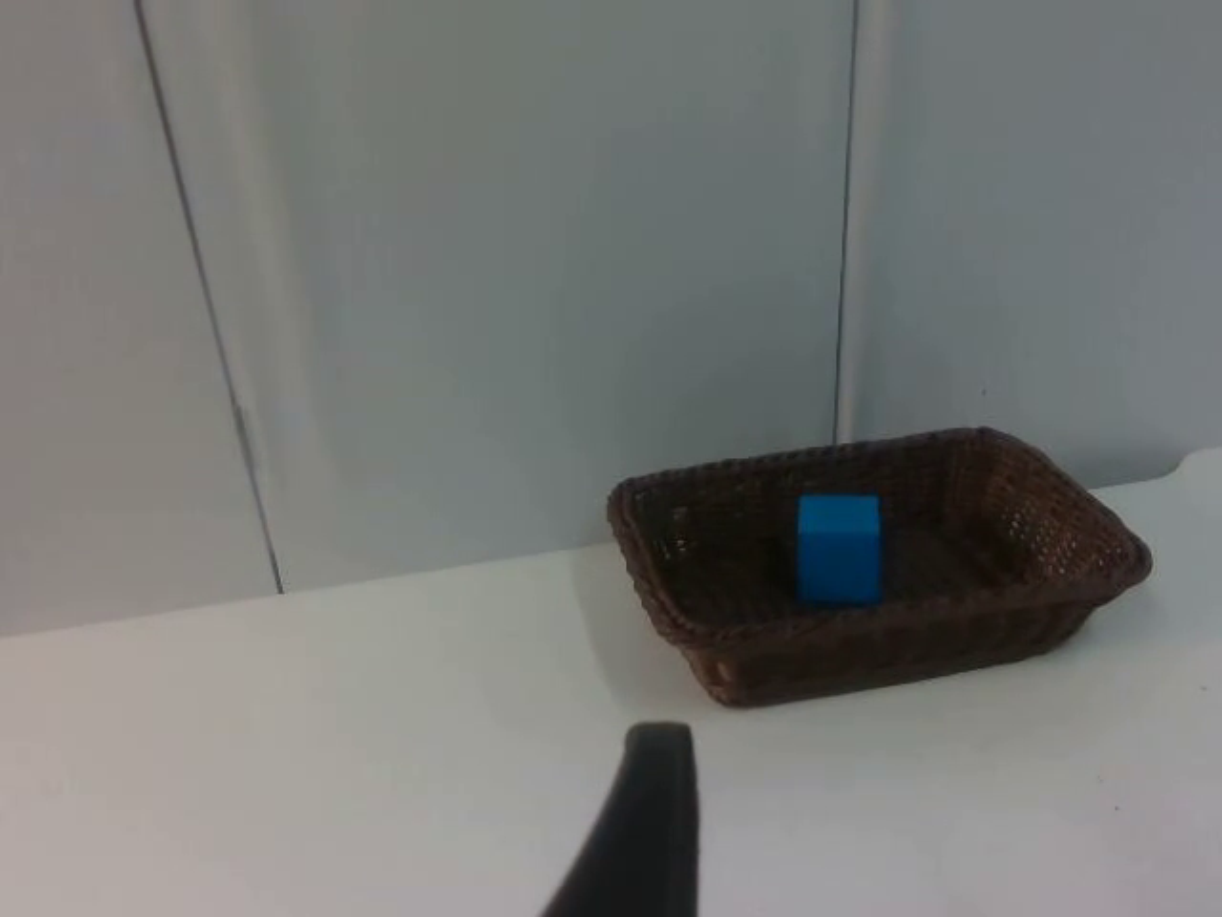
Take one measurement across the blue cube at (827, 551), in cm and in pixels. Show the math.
Actual size ≈ 5.0 cm
Opposite edges: (797, 551), (881, 551)
Apparent size = 881 - 797 = 84 px
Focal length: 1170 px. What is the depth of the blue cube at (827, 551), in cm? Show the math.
Distance from the camera = focal length * actual size / apparent size = 1170 * 5.0 / 84 = 69.6 cm
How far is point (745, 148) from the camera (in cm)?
71.3
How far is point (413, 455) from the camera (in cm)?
76.8
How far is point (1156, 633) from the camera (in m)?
0.72
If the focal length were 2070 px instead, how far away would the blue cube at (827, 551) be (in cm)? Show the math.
Distance from the camera = focal length * actual size / apparent size = 2070 * 5.0 / 84 = 123.2 cm
